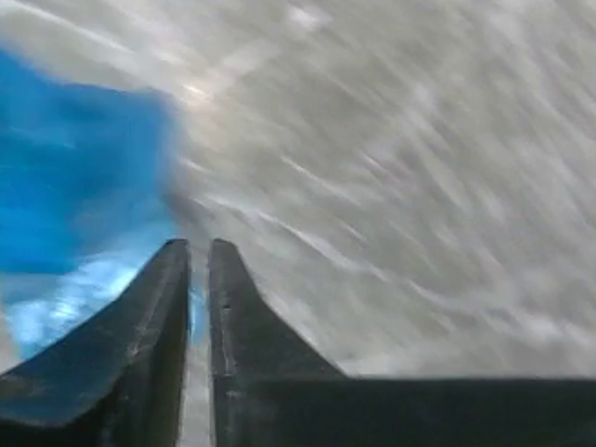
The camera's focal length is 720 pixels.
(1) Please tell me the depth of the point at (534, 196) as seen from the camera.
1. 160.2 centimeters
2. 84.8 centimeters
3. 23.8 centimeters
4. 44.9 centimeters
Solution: 4. 44.9 centimeters
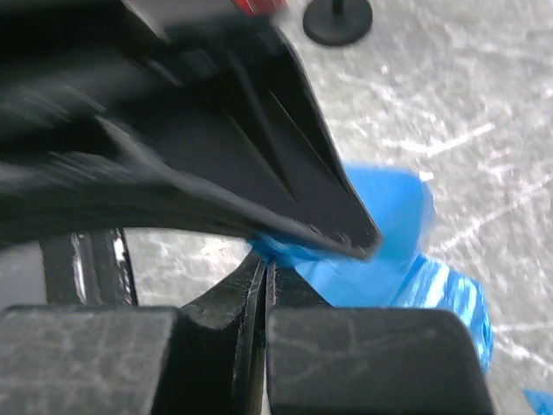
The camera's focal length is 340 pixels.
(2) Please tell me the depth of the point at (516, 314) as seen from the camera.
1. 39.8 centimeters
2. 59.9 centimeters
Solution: 1. 39.8 centimeters
